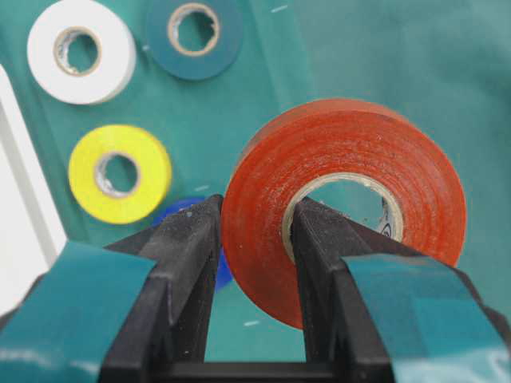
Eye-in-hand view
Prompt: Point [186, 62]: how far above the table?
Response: 1.9 cm

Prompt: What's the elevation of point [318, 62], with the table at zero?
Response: 0.0 cm

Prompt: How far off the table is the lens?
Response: 40.3 cm

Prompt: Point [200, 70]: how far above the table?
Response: 1.9 cm

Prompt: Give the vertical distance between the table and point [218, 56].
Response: 2.0 cm

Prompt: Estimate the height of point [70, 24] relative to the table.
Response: 1.6 cm

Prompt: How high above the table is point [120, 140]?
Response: 1.8 cm

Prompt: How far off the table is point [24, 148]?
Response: 2.4 cm

